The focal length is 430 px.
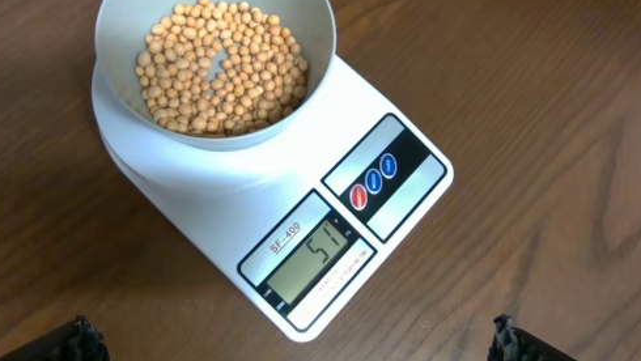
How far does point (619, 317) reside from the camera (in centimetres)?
28.3

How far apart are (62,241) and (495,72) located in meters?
0.323

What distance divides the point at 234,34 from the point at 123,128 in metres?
0.088

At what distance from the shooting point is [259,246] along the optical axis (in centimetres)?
24.5

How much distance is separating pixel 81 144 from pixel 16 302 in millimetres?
104

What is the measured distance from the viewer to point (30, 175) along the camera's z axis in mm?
262

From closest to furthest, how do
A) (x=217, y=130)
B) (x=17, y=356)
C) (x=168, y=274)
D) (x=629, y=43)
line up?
1. (x=17, y=356)
2. (x=217, y=130)
3. (x=168, y=274)
4. (x=629, y=43)

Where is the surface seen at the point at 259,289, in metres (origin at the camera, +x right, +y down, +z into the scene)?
(-0.035, 0.063, 0.240)

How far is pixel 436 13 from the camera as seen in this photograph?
13.36 inches

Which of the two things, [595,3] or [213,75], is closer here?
[213,75]

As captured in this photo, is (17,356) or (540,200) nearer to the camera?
(17,356)

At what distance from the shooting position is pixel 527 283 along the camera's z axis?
0.282 meters

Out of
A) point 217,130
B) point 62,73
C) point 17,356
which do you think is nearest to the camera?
point 17,356

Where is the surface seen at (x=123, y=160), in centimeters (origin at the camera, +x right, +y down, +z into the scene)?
(-10.3, -1.1, 21.8)

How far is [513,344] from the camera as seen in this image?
0.093m

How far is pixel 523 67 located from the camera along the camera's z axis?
0.334 m

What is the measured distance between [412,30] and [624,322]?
0.250 meters

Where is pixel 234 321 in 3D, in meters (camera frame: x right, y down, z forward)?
(-0.052, 0.085, 0.251)

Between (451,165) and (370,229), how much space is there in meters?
0.082

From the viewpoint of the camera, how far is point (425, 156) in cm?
28.2

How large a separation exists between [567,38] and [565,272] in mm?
187

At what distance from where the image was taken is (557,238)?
11.59 inches

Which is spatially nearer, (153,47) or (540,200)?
(153,47)
